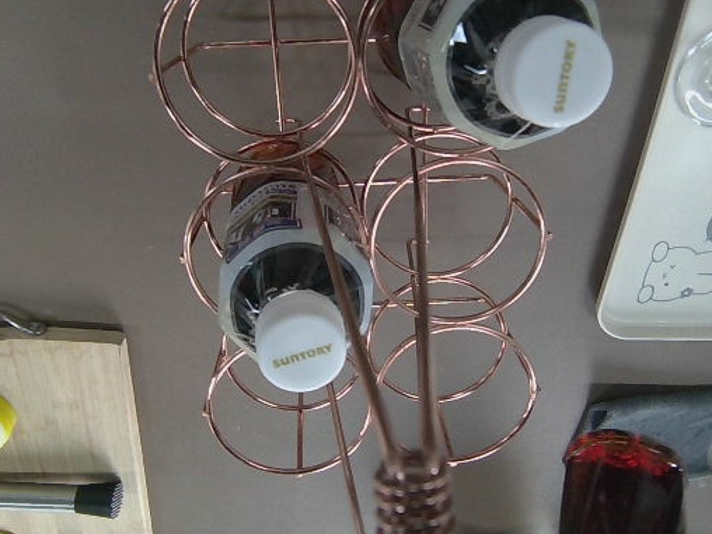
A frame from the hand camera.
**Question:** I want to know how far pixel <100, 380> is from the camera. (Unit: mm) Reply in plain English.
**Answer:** In camera coordinates, pixel <100, 380> has a depth of 542 millimetres.

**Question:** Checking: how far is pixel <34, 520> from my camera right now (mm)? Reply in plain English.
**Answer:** Pixel <34, 520> is at a depth of 640 millimetres.

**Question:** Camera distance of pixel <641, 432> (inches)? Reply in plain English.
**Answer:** The depth of pixel <641, 432> is 23.9 inches.

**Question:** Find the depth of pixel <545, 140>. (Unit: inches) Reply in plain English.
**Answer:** The estimated depth of pixel <545, 140> from the camera is 17.3 inches.

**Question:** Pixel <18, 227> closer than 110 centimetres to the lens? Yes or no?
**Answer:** Yes.

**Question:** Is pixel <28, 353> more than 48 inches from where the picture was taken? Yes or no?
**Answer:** No.

